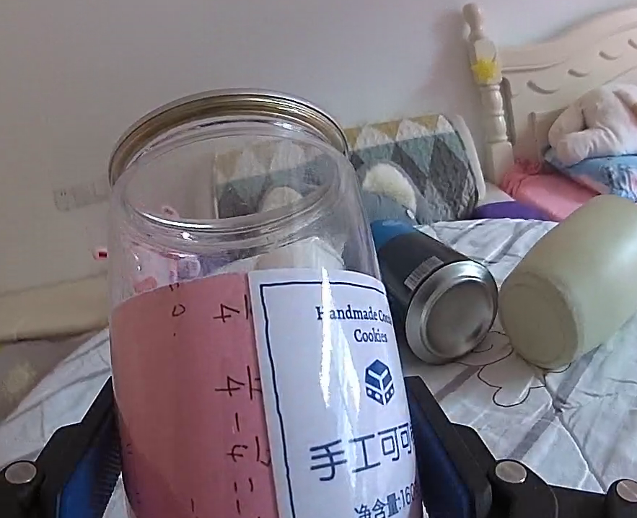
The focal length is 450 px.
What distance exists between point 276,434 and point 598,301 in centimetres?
20.5

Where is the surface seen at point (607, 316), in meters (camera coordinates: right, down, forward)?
(0.159, 0.030, 0.204)

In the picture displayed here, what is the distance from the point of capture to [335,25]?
1.162 meters

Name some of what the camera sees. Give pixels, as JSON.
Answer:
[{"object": "clear plastic jar", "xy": [249, 369]}]

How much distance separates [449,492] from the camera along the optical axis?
0.073 meters

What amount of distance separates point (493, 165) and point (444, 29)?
1.382 ft

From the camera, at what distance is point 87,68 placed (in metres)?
1.211

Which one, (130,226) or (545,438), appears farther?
(545,438)

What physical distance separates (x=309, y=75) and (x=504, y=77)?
0.578 meters

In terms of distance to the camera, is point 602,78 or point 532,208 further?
point 602,78

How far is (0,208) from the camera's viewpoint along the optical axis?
4.517 feet

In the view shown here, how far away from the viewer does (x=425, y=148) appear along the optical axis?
109.7 cm

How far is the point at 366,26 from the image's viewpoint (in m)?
1.160

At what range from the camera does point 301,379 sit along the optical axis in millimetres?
72

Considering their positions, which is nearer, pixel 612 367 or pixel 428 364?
pixel 612 367

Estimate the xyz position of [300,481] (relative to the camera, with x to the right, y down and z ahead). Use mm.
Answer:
(-2, 36, 66)

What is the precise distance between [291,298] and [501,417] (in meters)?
0.172

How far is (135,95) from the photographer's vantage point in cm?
124.3
